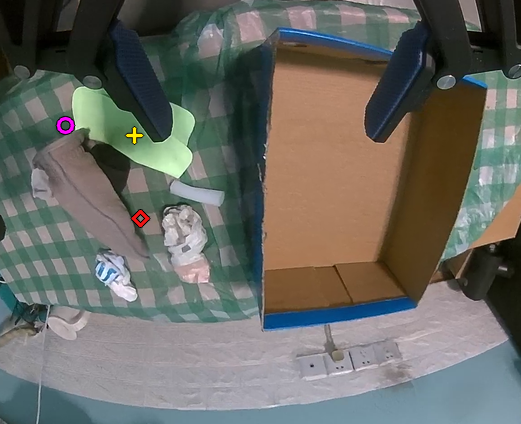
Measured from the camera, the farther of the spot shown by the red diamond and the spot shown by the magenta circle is the spot shown by the red diamond.
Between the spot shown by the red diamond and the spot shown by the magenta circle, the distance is 17.8 cm.
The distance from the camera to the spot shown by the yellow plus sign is 30.2 cm.
